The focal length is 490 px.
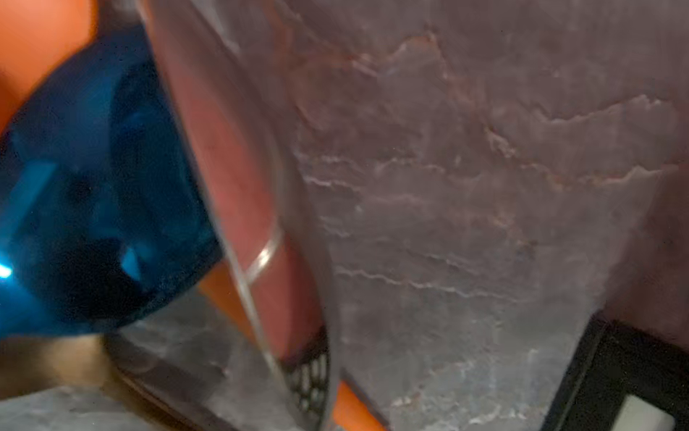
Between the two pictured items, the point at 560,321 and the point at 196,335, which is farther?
the point at 560,321

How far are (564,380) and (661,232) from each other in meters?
0.065

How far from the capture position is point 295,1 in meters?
0.099

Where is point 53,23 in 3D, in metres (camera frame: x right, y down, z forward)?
(-0.046, -0.028, 0.074)

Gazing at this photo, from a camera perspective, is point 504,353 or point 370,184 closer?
point 370,184

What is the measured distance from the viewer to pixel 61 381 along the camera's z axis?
0.086 metres

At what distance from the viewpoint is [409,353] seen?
137 millimetres

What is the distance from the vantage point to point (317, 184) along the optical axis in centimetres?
10.9

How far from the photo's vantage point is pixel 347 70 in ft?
0.354

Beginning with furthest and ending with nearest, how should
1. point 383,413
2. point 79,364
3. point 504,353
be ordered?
point 504,353 → point 383,413 → point 79,364

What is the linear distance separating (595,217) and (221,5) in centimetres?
13.7

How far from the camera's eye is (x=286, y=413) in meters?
0.118

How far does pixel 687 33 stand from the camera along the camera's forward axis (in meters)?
0.174

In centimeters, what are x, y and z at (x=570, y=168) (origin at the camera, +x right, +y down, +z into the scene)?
(6.8, -1.3, 15.7)

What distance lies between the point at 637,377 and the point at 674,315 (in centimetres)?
6.9

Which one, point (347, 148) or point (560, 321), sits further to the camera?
point (560, 321)

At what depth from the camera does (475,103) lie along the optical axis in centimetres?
13.0

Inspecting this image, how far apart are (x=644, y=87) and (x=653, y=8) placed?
22 millimetres

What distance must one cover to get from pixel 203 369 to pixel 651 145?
16.2 cm

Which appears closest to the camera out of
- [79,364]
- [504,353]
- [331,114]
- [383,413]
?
[79,364]

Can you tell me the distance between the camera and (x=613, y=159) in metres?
0.168

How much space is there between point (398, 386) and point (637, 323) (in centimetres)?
11.9

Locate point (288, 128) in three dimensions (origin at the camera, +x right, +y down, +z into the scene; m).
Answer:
(-0.012, -0.017, 0.103)
